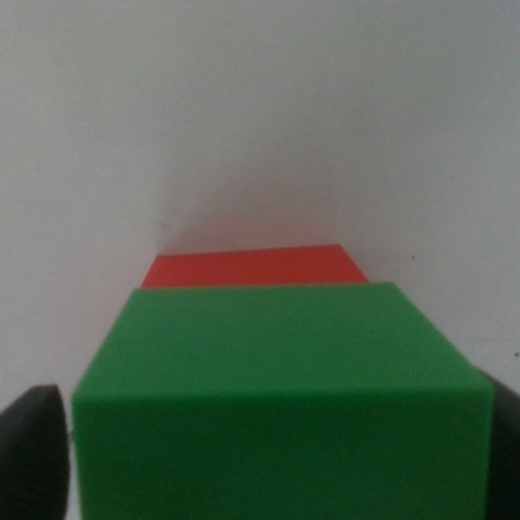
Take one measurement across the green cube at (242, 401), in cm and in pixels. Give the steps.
Actual span ~ 6.1 cm
Edges: (74, 401), (491, 401)
Span in pixels = 491 - 74 = 417 px
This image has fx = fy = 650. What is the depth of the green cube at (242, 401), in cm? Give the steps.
Distance from the camera = focal length * actual span / span in pixels = 650 * 6.1 / 417 = 9.5 cm
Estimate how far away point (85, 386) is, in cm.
8.7
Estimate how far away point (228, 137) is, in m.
0.165
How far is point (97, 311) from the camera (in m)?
0.175
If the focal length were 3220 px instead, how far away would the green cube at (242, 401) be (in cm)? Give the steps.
Distance from the camera = focal length * actual span / span in pixels = 3220 * 6.1 / 417 = 47.1 cm
